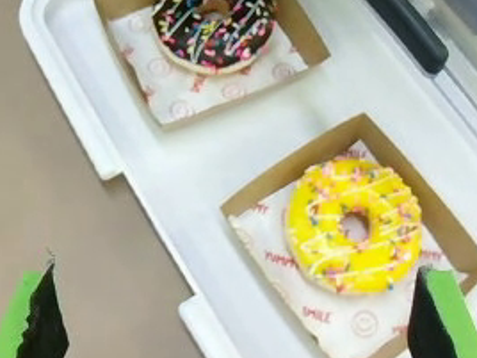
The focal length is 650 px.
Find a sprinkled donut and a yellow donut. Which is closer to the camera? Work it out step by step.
Sprinkled donut: pixel (212, 16), depth ≈ 47.8 cm
Yellow donut: pixel (339, 189), depth ≈ 41.9 cm
Comparison: 41.9 < 47.8
Closer: yellow donut
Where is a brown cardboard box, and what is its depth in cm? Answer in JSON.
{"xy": [449, 234], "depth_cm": 42.1}
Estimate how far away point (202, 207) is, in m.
0.440
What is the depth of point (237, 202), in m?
0.425
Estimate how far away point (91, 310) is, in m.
0.407
